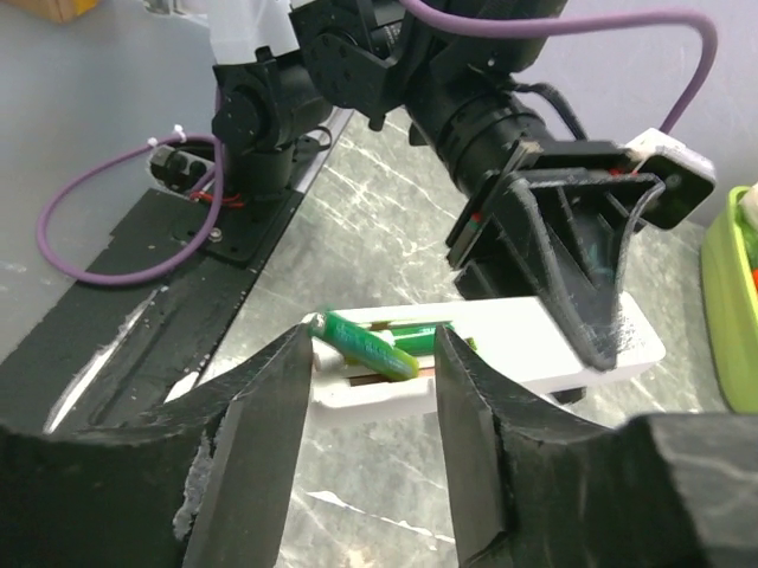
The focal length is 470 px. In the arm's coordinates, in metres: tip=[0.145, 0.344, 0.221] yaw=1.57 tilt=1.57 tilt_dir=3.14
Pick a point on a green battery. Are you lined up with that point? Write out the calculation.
Green battery: at (361, 343)
Where the gripper would land if lowered vertically: (371, 339)
Error right in the picture ≈ -0.003 m
Error up in the picture ≈ -0.002 m
Picture right, in the arm's axes = (cos(yaw), sin(yaw)) = (cos(1.57), sin(1.57)) = (0.001, 1.000)
Picture up, in the arm's axes = (-sin(yaw), cos(yaw)) = (-1.000, 0.001)
Move = error right × picture right + error up × picture up = -0.003 × (0.001, 1.000) + (-0.002) × (-1.000, 0.001) = (0.002, -0.003) m
New position = tip + move = (0.145, 0.344) + (0.002, -0.003) = (0.147, 0.341) m
Distance to move = √(0.002² + (-0.003)²) = 0.004 m
Lined up (within 0.02 m)? 0.004 < 0.02, so yes
